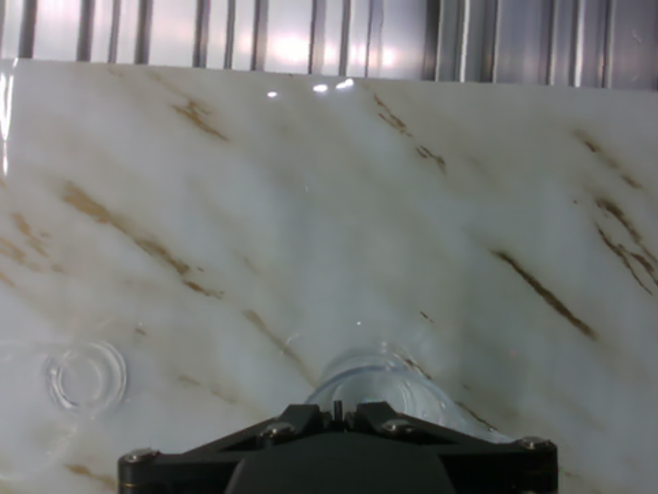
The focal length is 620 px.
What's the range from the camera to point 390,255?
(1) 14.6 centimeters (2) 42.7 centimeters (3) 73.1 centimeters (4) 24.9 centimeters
(2) 42.7 centimeters
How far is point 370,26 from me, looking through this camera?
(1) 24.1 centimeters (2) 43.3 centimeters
(2) 43.3 centimeters
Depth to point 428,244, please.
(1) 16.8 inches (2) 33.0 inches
(1) 16.8 inches
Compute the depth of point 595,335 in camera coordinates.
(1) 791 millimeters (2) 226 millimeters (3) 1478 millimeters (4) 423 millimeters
(4) 423 millimeters
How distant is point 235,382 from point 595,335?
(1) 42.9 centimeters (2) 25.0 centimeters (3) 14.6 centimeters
(2) 25.0 centimeters
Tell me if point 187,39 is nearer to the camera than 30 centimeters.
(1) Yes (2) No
(2) No
